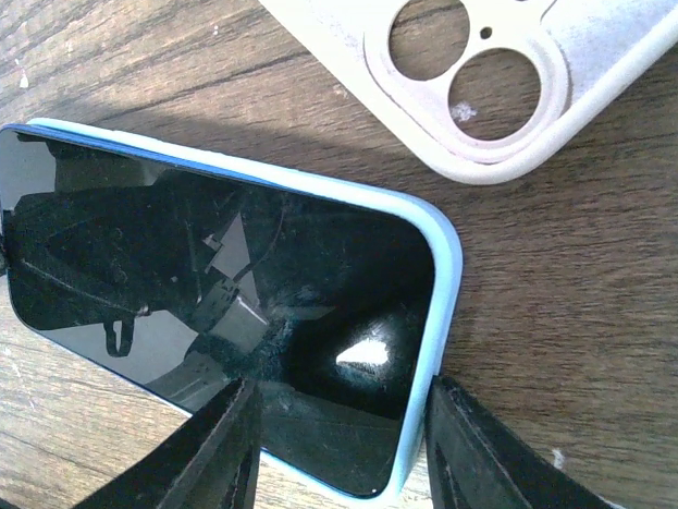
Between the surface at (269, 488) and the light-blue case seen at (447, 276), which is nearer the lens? The light-blue case seen at (447, 276) is the nearer one.
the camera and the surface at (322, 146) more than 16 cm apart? No
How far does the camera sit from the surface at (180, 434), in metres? Depth: 0.068 m.
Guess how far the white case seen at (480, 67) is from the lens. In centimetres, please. It's about 8.0 cm away.
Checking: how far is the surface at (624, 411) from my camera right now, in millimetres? It's 79 mm away.
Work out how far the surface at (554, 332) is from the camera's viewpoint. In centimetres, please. The camera is 8.3 cm from the surface at (554, 332).
